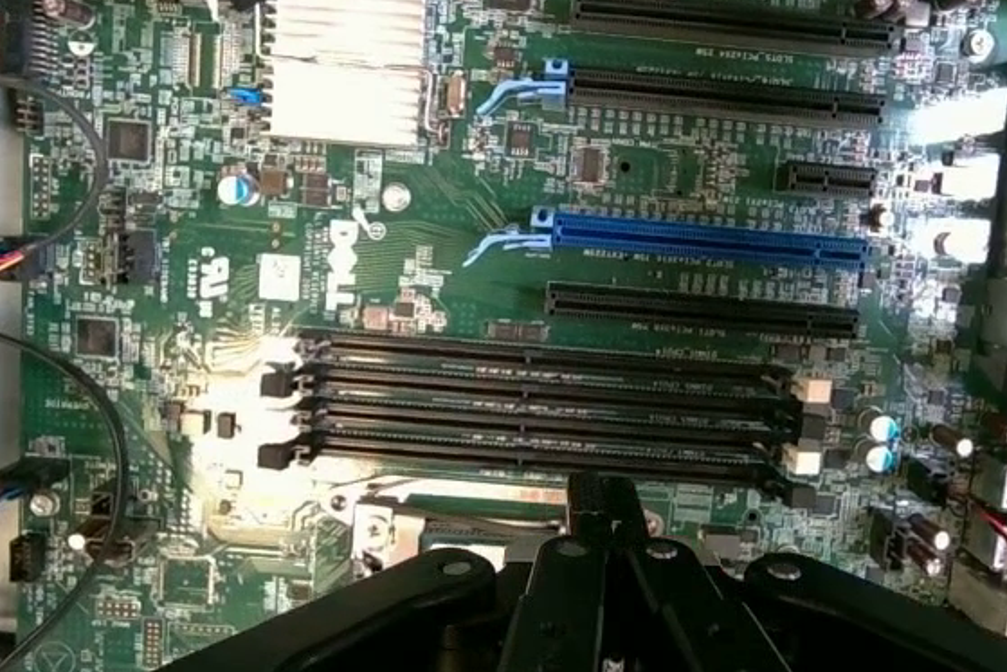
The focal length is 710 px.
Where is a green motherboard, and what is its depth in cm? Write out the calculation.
Position in the image: (265, 220)
Endpoints: (38, 274), (971, 283)
Span in pixels = √((971 - 38)² + (283 - 274)²) = 933 px
Actual span ≈ 27.5 cm
Distance = focal length × actual span / span in pixels = 710 × 27.5 / 933 = 20.9 cm
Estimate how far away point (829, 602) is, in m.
0.092
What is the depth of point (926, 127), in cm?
20.6
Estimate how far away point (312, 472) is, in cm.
21.2
